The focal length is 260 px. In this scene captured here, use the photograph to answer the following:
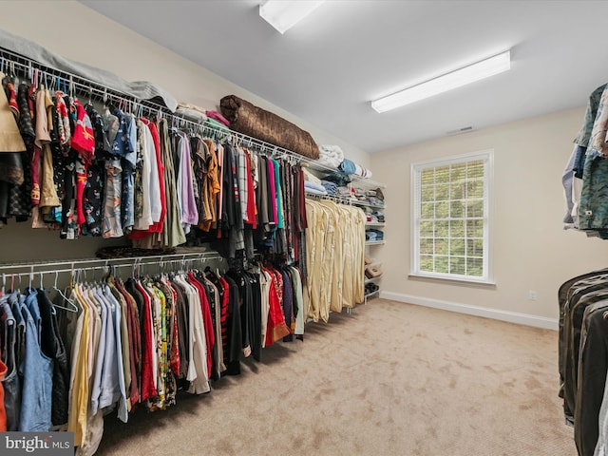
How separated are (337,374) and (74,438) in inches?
64.1

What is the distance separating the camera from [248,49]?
6.82 feet

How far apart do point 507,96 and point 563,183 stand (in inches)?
75.3

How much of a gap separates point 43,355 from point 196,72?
225 centimetres

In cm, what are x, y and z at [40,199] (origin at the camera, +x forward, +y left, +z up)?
(113, 116, 12)

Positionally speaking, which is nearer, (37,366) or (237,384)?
(37,366)

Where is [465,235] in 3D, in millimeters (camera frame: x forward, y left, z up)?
(3797, -2399, -106)

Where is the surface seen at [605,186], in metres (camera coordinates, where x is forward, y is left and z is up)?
(1.03, -1.21, 0.17)

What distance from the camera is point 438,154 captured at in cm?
399

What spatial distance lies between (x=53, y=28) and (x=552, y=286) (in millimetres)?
5206

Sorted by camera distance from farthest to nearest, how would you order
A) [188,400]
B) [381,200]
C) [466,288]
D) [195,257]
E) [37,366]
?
[381,200], [466,288], [195,257], [188,400], [37,366]

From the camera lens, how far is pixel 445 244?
399cm

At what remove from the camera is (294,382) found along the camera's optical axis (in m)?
1.97

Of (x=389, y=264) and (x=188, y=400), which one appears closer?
(x=188, y=400)

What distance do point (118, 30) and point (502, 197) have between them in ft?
14.6

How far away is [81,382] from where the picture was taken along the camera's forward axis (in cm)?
121

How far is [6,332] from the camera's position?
1060 mm

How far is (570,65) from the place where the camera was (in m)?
2.20

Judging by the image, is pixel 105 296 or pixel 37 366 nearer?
pixel 37 366

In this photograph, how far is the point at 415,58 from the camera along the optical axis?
2.14 meters

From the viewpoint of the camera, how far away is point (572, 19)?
173cm

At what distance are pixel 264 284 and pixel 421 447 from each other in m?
1.43

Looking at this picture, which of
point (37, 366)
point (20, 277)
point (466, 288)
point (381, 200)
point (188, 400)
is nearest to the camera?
point (37, 366)
